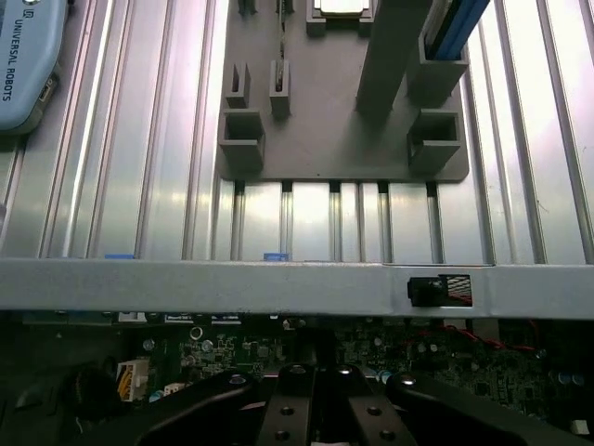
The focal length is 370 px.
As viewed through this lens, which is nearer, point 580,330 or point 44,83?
point 580,330

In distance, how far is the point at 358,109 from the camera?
1.027ft

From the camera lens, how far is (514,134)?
31.3 centimetres

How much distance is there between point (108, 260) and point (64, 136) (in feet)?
0.883

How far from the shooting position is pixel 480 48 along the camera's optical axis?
33.5cm

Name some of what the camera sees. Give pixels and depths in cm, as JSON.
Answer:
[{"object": "motherboard", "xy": [213, 354], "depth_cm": 25.3}, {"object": "tray", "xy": [343, 150], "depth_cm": 30.5}]

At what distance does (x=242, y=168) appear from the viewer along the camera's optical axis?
300 mm

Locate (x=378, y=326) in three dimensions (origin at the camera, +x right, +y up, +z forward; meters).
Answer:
(0.057, -0.069, 0.252)

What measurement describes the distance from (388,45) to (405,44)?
1.0 cm

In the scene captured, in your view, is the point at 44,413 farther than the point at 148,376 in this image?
No

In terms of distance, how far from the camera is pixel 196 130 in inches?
12.64

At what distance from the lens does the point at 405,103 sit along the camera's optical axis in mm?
315

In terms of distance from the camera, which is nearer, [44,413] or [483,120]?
[44,413]

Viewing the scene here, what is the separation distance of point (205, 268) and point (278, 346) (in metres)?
0.154

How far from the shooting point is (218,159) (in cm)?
31.1

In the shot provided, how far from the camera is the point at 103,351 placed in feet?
0.755

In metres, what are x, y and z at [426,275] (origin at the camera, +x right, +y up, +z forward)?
(0.041, -0.015, 0.116)

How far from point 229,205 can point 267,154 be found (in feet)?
0.174
